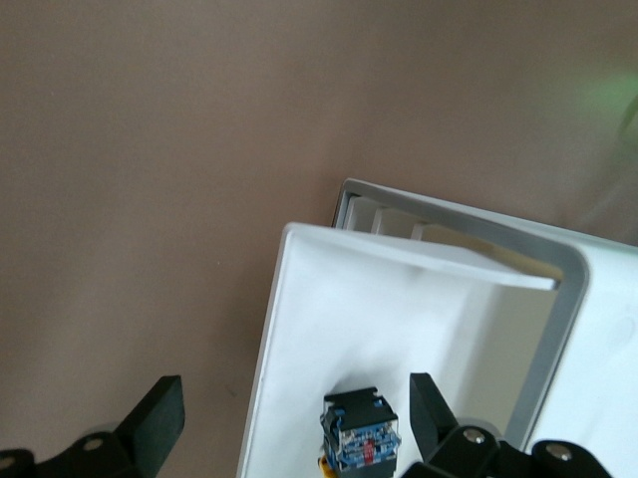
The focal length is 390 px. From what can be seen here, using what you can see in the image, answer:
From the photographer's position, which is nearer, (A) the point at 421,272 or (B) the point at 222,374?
(A) the point at 421,272

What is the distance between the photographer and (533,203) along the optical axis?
49.5 cm

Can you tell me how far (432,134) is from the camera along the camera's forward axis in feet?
1.394

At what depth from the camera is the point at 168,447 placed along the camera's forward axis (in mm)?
137

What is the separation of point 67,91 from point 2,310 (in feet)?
0.671

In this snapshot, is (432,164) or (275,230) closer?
(275,230)

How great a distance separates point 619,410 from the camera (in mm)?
177

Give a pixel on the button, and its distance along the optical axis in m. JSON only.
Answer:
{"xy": [361, 431], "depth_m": 0.199}

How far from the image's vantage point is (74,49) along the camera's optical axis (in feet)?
1.017

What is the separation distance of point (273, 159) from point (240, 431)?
1.040ft

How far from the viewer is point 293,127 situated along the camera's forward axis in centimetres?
37.9

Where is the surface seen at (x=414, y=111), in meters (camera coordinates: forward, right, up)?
(0.411, 0.099, 0.139)

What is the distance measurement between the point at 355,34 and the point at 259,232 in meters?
0.216

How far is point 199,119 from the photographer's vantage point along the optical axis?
0.352m

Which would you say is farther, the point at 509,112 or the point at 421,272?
the point at 509,112

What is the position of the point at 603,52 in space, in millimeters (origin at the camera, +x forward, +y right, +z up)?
(463, 342, 229)

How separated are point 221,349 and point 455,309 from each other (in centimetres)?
27.7

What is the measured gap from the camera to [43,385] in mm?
373
